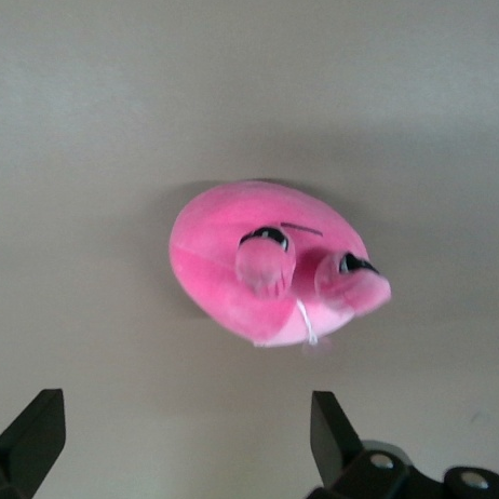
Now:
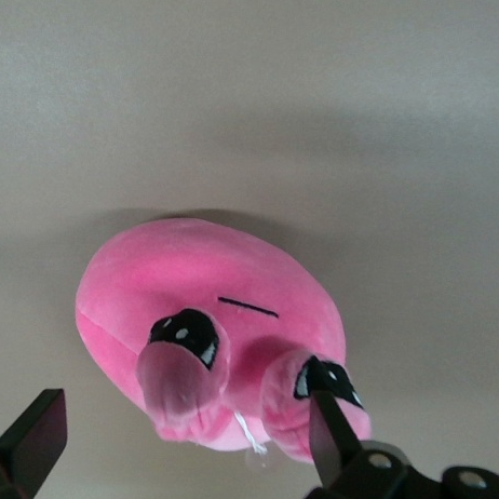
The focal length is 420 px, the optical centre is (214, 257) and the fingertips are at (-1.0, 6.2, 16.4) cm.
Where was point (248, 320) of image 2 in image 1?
[303, 237]
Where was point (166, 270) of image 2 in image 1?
[243, 208]
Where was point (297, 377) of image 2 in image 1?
[340, 261]
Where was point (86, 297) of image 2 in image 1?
[183, 235]
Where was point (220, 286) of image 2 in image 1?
[282, 216]
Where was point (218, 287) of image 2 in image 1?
[281, 217]
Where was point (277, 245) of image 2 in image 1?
[316, 197]
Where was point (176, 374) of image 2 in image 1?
[267, 253]
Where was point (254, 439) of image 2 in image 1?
[310, 325]
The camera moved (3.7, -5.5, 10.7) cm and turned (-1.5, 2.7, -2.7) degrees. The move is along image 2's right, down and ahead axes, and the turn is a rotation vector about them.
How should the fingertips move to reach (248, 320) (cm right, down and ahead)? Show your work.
Match in image 1: (303, 237)
Lens distortion: small
Corrected for the turn = (303, 237) rotated by (1.5, -2.7, 2.7) degrees = (284, 230)
Shift in y = 230 − 320 = -90 px
Pixels from centre = 230 − 257 = -27 px
Depth = (focal length × move down − pixels from centre × move ahead) ÷ shift = (420 × (-5.5) − (-27) × 10.7) ÷ (-90) = (-2310 − (-288.9)) ÷ (-90) = -2021.1 ÷ (-90) = 22.5 cm
Right of the camera = (x − centre x) × depth ÷ focal length = (248 − 214) × 22.5 ÷ 420 = 1.8 cm
Down from the camera = (y − centre y) × depth ÷ focal length = (320 − 257) × 22.5 ÷ 420 = 3.4 cm
From the fingertips = (right, down, depth) − fingertips = (1.8, 3.4, 22.5) − (-1.0, 6.2, 16.4) = (2.8, -2.8, 6.1) cm
Would closing now pinch that exact spot? no
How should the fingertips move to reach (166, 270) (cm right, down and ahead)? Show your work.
Match in image 1: (243, 208)
Lens distortion: small
Corrected for the turn = (243, 208) rotated by (1.5, -2.7, 2.7) degrees = (226, 198)
Shift in y = 198 − 270 = -72 px
Pixels from centre = 198 − 257 = -59 px
Depth = (focal length × move down − pixels from centre × move ahead) ÷ shift = (420 × (-5.5) − (-59) × 10.7) ÷ (-72) = (-2310 − (-631.3)) ÷ (-72) = -1678.7 ÷ (-72) = 23.3 cm
Right of the camera = (x − centre x) × depth ÷ focal length = (166 − 214) × 23.3 ÷ 420 = -2.7 cm
Down from the camera = (y − centre y) × depth ÷ focal length = (270 − 257) × 23.3 ÷ 420 = 0.7 cm
From the fingertips = (right, down, depth) − fingertips = (-2.7, 0.7, 23.3) − (-1.0, 6.2, 16.4) = (-1.7, -5.5, 6.9) cm
Would closing now pinch that exact spot? no
